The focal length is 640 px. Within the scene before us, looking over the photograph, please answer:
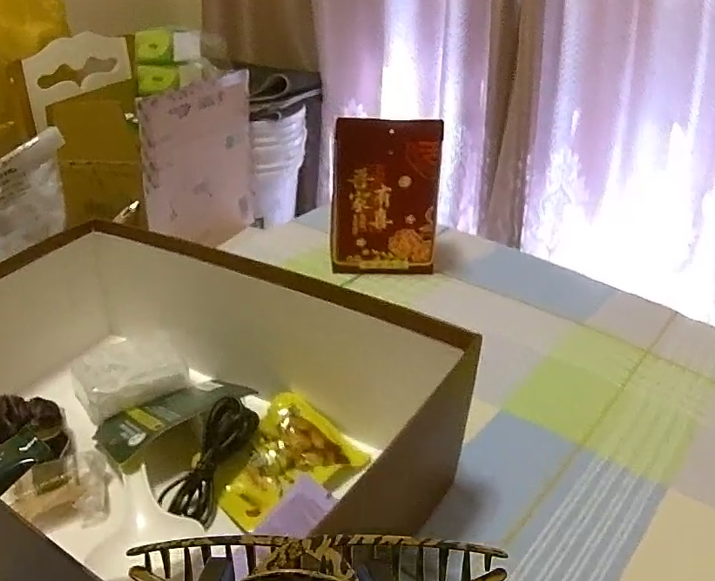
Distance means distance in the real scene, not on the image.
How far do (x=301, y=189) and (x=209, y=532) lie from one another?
1.598 m

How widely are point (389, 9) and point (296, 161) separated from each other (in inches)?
19.40

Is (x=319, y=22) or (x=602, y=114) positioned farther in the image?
(x=319, y=22)

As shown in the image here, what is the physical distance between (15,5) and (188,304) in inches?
53.19

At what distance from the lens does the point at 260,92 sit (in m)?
1.607

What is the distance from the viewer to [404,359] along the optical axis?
408 mm

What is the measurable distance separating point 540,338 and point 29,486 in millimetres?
454

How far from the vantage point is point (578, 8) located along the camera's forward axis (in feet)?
4.416

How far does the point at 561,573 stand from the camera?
1.182 ft

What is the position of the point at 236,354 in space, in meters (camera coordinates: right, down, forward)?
(-0.092, 0.048, 0.490)

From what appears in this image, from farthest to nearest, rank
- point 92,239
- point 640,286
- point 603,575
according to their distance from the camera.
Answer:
point 640,286 > point 92,239 > point 603,575

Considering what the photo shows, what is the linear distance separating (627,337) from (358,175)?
30.7 centimetres

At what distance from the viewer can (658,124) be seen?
1384mm

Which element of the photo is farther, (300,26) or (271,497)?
(300,26)

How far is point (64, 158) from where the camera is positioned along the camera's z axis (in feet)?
4.182

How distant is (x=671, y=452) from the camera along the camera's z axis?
0.464 meters

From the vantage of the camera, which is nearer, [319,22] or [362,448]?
[362,448]

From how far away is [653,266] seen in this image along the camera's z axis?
1510 millimetres

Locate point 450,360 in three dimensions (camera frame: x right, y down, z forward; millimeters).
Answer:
(56, 41, 388)

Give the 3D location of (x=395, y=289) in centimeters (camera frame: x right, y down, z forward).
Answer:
(3.9, -0.1, 66.4)

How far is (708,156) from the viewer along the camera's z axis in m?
1.321

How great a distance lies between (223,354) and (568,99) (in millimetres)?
1244

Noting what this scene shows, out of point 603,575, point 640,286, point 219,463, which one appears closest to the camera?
point 603,575
